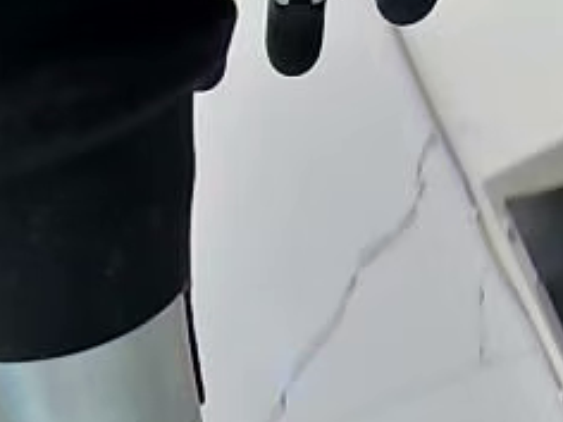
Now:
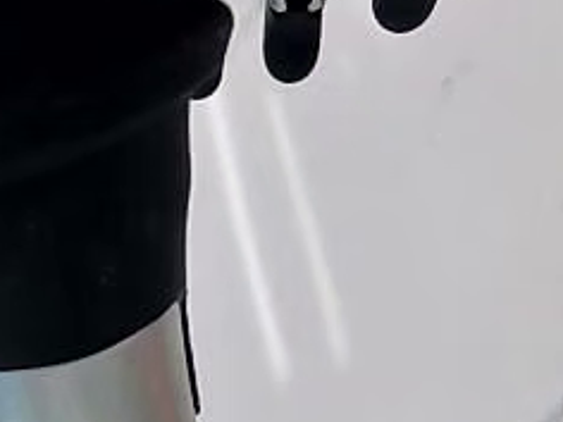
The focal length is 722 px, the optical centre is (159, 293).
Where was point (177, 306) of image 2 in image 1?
on the gripper
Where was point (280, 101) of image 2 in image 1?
hidden
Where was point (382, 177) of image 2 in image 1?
hidden
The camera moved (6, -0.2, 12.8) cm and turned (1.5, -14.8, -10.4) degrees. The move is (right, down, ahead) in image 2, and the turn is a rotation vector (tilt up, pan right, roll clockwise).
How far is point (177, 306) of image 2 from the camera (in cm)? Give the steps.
Same point in image 1: it moves with the camera, so can't triangulate
Depth ≈ 6.8 cm
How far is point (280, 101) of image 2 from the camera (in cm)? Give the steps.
Same point in image 1: hidden, so can't triangulate
Depth ≈ 66.2 cm
